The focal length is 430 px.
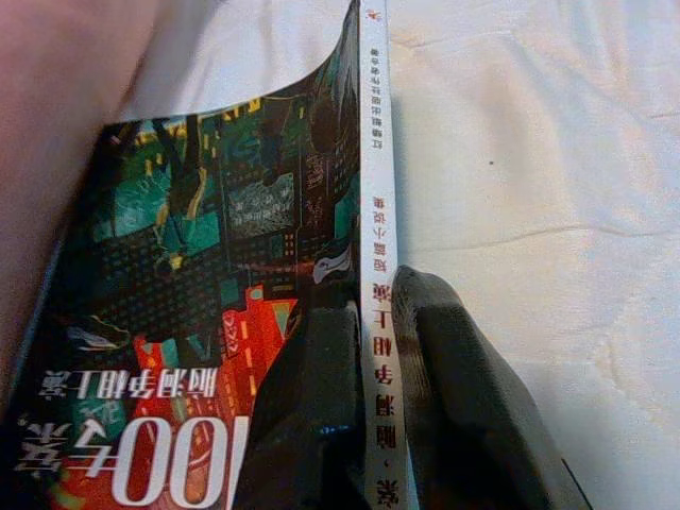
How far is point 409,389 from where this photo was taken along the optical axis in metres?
0.077

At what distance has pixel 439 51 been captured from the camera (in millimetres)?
196

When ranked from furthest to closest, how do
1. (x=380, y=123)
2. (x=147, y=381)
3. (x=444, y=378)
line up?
(x=147, y=381) > (x=380, y=123) > (x=444, y=378)

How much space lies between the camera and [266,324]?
14.0cm

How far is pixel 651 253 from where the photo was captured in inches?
5.07

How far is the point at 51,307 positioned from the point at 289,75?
0.137 metres

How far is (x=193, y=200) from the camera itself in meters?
0.173

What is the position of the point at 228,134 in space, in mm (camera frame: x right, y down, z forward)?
(-48, -51, 186)

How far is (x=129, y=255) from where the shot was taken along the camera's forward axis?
0.548ft

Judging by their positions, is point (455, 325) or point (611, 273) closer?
point (455, 325)

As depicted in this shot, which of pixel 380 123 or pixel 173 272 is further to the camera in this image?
pixel 173 272

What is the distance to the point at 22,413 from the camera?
0.142m

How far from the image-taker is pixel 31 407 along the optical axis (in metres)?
0.143

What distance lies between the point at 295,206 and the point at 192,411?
7.5cm

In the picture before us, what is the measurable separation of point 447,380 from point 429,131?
13.0 centimetres

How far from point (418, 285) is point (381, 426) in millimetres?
27

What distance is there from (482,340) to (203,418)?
3.82 inches

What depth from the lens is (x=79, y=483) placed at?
130 mm

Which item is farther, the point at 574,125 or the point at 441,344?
the point at 574,125

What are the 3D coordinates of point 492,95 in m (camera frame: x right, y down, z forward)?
(0.062, -0.064, 0.175)

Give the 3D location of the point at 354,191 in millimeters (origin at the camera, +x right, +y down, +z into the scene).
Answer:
(4, -15, 110)

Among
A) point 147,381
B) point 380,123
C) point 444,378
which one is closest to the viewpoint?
point 444,378

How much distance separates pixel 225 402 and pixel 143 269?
2.49 inches
